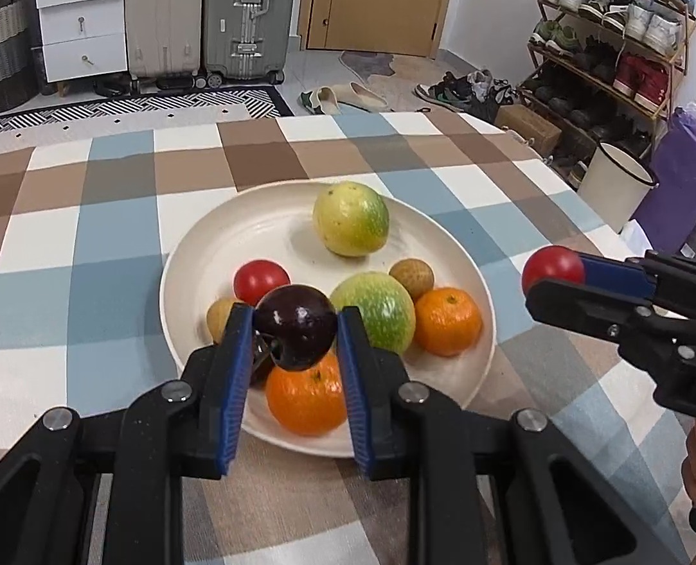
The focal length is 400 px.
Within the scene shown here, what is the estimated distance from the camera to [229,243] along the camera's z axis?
260mm

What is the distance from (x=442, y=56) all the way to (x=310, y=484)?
3109mm

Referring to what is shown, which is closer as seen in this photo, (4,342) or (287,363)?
(287,363)

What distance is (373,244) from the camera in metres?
0.259

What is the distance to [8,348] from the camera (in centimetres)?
17.5

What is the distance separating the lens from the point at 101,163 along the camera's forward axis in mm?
302

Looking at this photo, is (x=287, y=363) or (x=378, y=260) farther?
(x=378, y=260)

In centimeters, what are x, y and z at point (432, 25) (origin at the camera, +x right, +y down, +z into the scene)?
(68.8, -184.6, 242.4)

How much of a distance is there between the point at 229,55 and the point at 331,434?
1.665m

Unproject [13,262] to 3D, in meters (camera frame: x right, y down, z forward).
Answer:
(-0.241, -0.003, 0.212)

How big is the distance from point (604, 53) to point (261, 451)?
1767mm

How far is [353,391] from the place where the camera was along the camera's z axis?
10.0cm

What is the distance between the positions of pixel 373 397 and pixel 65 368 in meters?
0.191

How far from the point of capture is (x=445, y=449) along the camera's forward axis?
0.239ft

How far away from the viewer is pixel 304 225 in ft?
0.954

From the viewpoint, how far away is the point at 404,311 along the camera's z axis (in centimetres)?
20.2

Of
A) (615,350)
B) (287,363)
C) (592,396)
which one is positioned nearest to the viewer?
(287,363)

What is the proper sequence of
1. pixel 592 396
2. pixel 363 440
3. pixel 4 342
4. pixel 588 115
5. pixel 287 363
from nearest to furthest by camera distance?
pixel 363 440, pixel 287 363, pixel 4 342, pixel 592 396, pixel 588 115

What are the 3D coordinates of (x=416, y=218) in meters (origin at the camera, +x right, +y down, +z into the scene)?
(0.052, -0.047, 0.292)

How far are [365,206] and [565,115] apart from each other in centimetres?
158.3

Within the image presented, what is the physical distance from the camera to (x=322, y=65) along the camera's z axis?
194.8 cm

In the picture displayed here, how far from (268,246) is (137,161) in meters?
0.165

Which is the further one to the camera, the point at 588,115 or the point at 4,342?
the point at 588,115
